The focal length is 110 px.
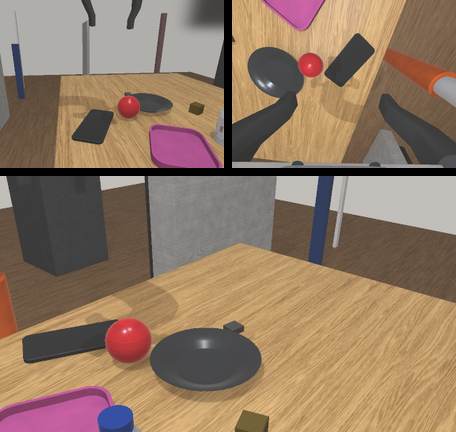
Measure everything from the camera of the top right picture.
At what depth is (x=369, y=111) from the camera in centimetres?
158.3

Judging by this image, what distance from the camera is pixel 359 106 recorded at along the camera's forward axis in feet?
1.381

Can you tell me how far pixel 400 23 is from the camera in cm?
115.3

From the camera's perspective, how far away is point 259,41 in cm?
32.3

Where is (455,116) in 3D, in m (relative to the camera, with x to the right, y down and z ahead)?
(1.629, 0.491, 1.656)

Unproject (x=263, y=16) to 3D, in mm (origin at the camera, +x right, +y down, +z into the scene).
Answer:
(-203, -168, 300)

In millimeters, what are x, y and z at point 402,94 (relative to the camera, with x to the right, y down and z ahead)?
(753, 141, 1477)

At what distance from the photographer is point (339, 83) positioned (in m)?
0.371

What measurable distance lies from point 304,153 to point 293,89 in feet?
1.191

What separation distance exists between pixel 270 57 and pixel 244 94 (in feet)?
0.597

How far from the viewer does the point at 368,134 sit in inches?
69.88

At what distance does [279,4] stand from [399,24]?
117.1 cm

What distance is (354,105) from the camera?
0.418 m

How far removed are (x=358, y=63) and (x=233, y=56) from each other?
1.206 ft

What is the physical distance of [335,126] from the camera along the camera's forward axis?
459 millimetres

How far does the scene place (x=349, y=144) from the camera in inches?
73.62
